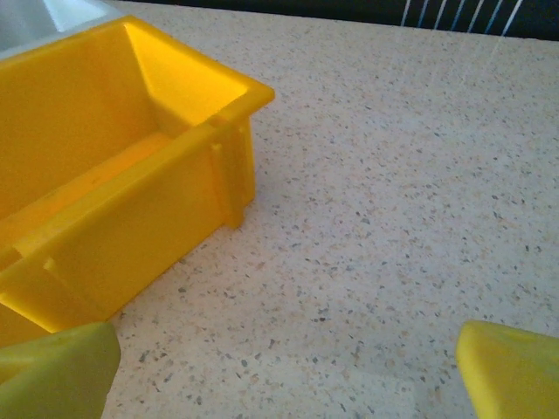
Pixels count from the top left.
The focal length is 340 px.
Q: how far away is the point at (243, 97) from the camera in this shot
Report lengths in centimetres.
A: The point at (243, 97) sits about 15.7 cm away.
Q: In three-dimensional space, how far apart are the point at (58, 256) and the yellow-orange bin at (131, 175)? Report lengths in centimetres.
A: roughly 3.7 cm
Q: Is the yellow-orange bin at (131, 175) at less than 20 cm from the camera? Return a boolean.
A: True
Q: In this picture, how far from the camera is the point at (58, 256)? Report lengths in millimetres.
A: Its depth is about 118 mm.
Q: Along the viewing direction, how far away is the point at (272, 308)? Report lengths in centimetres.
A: About 17.5 cm.
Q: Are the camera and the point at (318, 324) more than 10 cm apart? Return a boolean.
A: True
